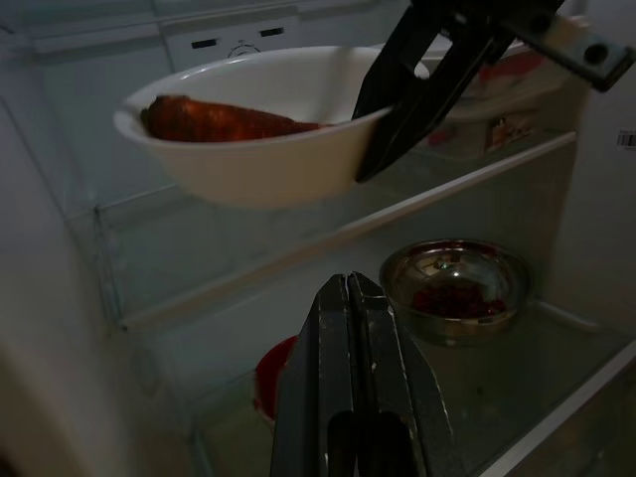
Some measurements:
**the spot at pixel <389, 280> or the spot at pixel <493, 132> nearer to camera
a. the spot at pixel <389, 280> b. the spot at pixel <493, 132>**
b

**distance from camera to the spot at pixel <517, 307>?
a. 383 millimeters b. 195 millimeters**
a

**What is the distance between the spot at pixel <517, 307> and the spot at pixel <493, 132>, measured point to point?
a. 164 millimeters b. 102 millimeters c. 63 millimeters d. 39 millimeters**
a

**the camera and the spot at pixel <482, 292> less than 570 millimeters apart?
a. Yes b. No**
a

**Who's closer to the camera, the spot at pixel <478, 302> or the spot at pixel <121, 300>?
a. the spot at pixel <121, 300> b. the spot at pixel <478, 302>**
a

